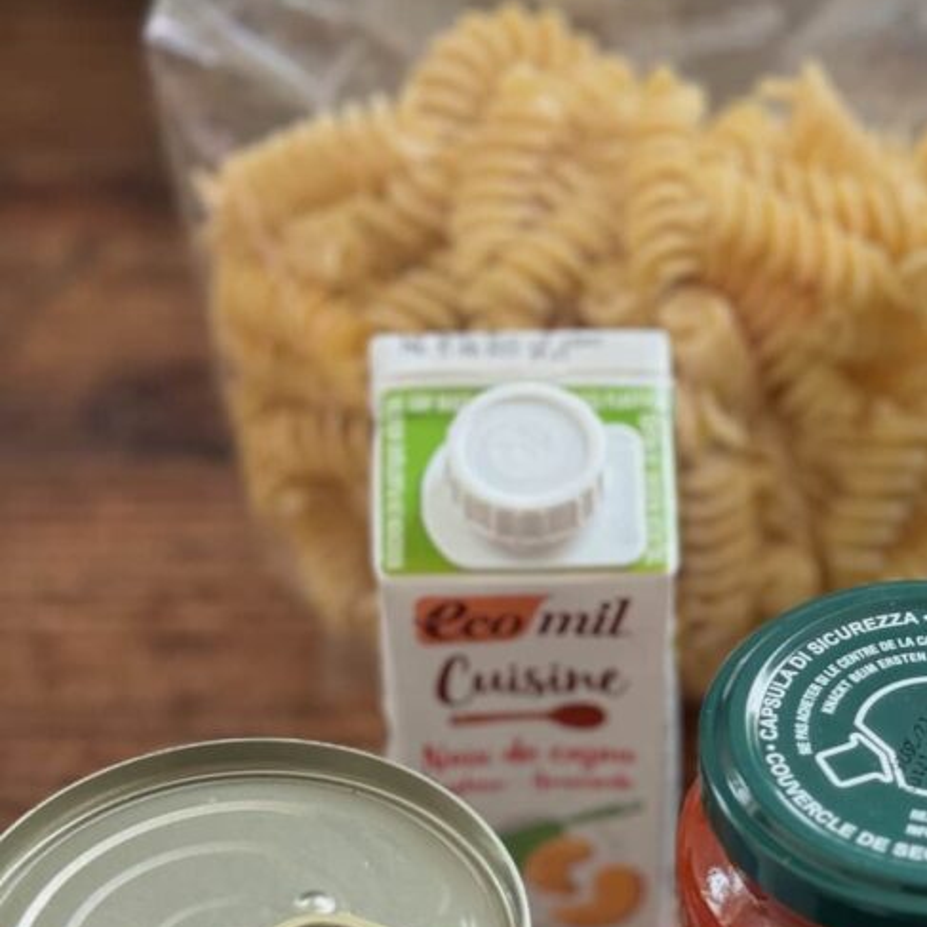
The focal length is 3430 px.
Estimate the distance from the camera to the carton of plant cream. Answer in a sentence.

I'd say 57.2cm.

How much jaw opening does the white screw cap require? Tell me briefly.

About 2.7cm.

